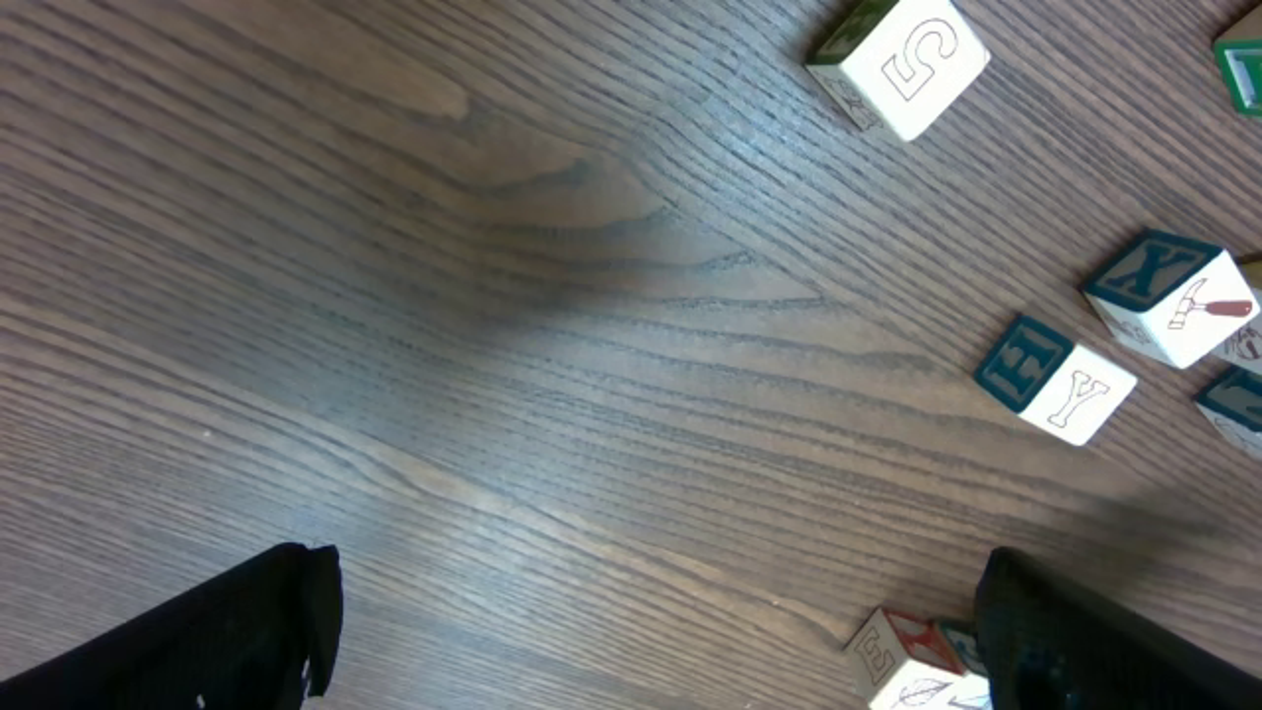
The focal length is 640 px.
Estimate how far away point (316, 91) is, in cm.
18.1
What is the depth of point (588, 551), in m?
0.26
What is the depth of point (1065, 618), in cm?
7.4
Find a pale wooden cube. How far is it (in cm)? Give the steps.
Position in the image: (1172, 298)
Endpoints: (1132, 245), (1213, 347)
Size in pixels = sqrt((1213 - 1132)^2 + (347 - 245)^2) = 130 px
Physical size: about 4.2 cm
Distance = focal length * physical size / size in pixels = 640 * 4.2 / 130 = 20.7 cm
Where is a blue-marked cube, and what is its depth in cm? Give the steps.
Position in the image: (1229, 403)
Endpoints: (1229, 369), (1229, 440)
Size in pixels = 440 - 369 = 71 px
Physical size: about 2.8 cm
Distance = focal length * physical size / size in pixels = 640 * 2.8 / 71 = 25.2 cm
